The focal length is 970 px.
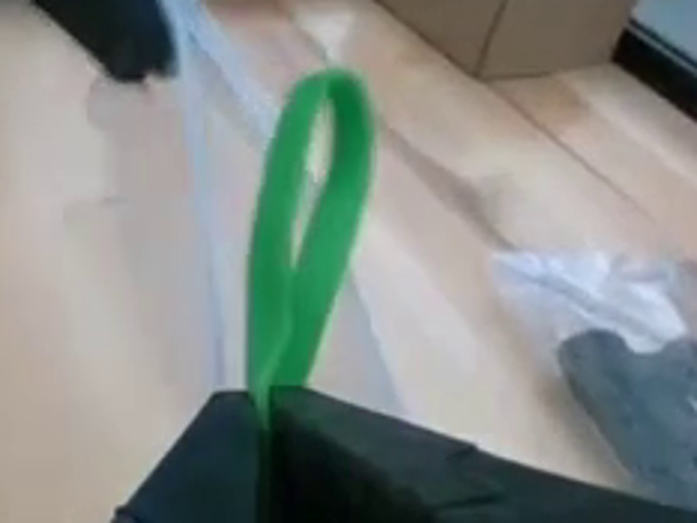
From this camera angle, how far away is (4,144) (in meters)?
0.376

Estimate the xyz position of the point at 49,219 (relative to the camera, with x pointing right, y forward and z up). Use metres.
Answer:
(-0.111, 0.347, 0.016)

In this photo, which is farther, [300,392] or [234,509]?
[300,392]

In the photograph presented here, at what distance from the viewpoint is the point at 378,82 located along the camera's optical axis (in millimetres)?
497

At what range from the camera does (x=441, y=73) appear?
0.523 metres

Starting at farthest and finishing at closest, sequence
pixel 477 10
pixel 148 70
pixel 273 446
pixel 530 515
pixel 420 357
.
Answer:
pixel 477 10 → pixel 420 357 → pixel 148 70 → pixel 273 446 → pixel 530 515

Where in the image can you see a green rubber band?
[306, 228]

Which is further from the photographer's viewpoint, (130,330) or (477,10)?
(477,10)

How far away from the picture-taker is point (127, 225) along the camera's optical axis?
1.170ft

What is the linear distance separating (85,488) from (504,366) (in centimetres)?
15.8

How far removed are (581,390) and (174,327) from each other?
137mm

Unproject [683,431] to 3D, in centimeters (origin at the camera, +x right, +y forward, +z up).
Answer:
(10.3, 32.9, -5.4)

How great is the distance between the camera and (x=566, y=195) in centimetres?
45.6

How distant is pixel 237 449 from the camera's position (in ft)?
0.288

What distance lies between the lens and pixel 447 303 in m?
0.373

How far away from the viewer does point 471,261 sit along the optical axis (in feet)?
1.306

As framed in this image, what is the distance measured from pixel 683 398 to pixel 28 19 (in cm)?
33.2

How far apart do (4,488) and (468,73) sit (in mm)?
352
